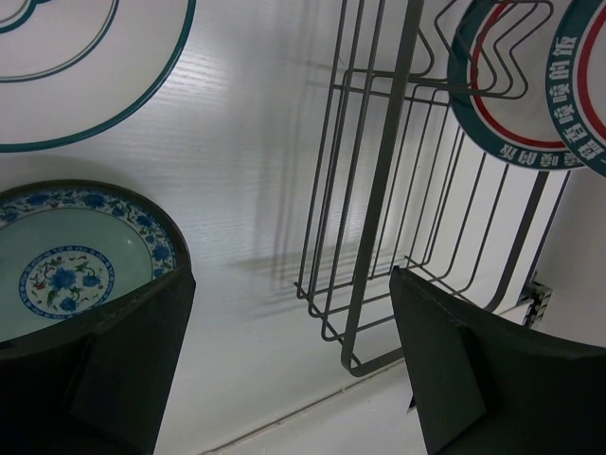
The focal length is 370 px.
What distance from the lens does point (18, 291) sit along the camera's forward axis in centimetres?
22.6

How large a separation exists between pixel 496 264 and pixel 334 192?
0.446m

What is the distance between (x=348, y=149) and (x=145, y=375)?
28.1 centimetres

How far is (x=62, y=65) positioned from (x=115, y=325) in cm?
17.9

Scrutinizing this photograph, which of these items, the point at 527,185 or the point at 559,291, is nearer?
the point at 527,185

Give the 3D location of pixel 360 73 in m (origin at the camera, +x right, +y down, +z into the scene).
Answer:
(0.047, -0.134, 0.321)

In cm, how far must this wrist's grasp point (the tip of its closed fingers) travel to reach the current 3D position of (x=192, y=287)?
4.0

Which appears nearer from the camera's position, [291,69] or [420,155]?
[291,69]

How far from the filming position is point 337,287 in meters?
0.408

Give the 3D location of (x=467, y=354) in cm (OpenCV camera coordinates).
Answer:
(3.5, 2.7, 8.0)

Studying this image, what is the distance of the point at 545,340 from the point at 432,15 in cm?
35.9

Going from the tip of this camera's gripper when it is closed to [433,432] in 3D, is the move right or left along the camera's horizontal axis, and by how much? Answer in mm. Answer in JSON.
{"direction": "right", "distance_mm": 42}

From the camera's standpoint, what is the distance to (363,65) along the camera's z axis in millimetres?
321

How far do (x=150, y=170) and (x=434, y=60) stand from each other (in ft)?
0.954

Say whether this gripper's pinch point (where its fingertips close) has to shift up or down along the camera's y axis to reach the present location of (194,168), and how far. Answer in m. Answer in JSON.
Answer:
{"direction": "up", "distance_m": 0.061}

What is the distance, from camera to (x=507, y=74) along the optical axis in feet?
1.019

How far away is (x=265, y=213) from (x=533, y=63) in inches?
10.10

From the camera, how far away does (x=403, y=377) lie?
0.595 metres

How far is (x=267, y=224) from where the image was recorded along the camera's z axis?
32.3 cm

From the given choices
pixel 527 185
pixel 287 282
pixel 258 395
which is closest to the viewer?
pixel 287 282

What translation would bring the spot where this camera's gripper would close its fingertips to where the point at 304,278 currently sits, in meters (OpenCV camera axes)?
(0.005, 0.032, 0.228)

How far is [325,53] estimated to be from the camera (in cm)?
29.4

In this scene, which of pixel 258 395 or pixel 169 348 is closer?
pixel 169 348

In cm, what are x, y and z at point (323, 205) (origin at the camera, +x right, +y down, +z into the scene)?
(1.6, -2.2, 35.4)

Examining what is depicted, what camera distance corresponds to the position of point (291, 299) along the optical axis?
37.6 centimetres

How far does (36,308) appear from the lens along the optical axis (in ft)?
0.772

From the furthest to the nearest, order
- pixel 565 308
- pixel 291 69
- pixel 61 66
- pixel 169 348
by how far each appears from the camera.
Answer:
pixel 565 308
pixel 291 69
pixel 61 66
pixel 169 348
